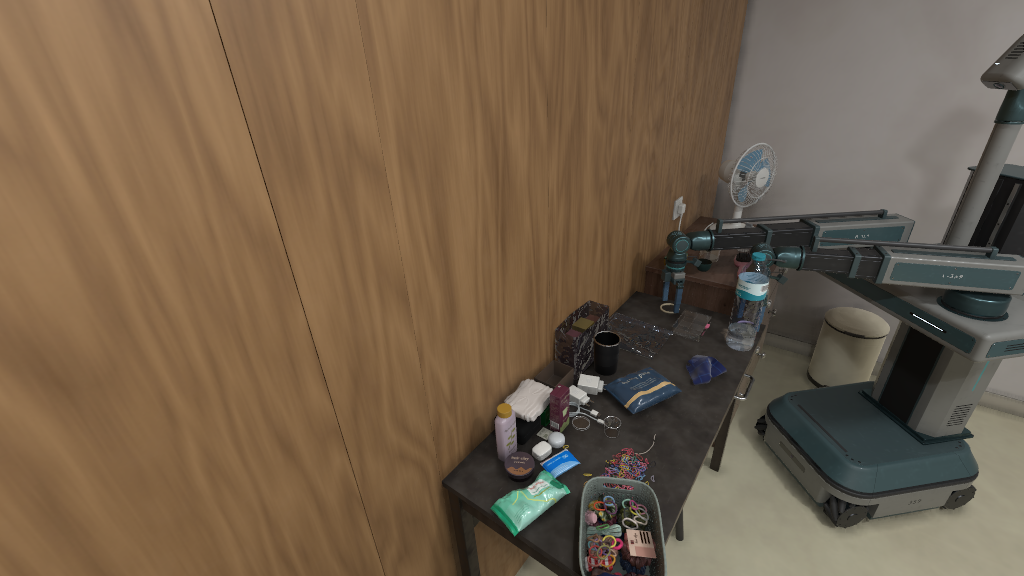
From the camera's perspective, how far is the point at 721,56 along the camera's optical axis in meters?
1.909

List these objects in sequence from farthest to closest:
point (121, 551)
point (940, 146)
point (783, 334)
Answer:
point (783, 334), point (940, 146), point (121, 551)

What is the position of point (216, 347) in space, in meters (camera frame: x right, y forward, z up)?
(-0.370, 0.562, -0.074)

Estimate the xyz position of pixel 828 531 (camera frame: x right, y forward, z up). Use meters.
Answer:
(1.121, 1.590, -0.862)

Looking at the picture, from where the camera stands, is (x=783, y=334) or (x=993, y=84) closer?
(x=993, y=84)

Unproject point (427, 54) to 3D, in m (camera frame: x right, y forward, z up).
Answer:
(-0.133, 0.707, 0.368)

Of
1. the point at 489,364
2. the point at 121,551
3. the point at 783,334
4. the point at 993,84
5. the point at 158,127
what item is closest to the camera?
the point at 158,127

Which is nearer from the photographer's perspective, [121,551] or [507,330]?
[121,551]

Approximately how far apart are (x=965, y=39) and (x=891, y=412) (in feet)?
4.665

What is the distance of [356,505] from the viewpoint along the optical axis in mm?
828

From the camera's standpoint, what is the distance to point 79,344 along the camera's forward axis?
1.494 feet

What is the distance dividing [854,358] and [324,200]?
7.839 ft

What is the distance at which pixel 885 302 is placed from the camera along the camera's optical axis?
142.0 centimetres

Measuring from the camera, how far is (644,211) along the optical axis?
5.360 feet

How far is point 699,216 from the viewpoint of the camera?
89.24 inches

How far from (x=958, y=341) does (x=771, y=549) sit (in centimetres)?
88.1

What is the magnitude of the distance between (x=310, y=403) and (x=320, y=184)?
1.092 ft

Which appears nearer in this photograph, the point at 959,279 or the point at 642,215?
the point at 959,279

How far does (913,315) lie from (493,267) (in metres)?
1.289

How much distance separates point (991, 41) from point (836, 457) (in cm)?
161.6

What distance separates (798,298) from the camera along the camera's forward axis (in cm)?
238.5

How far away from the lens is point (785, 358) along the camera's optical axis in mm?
2460

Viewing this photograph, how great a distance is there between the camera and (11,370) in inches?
16.56
